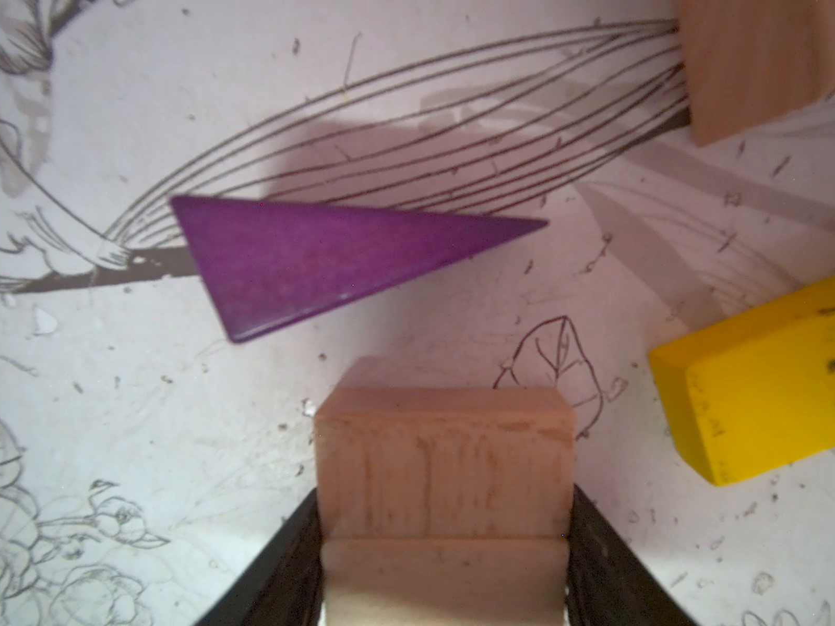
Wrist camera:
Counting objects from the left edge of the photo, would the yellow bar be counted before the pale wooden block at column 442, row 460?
no
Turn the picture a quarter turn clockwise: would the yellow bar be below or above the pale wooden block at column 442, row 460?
below
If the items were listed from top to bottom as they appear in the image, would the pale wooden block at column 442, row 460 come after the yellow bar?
yes
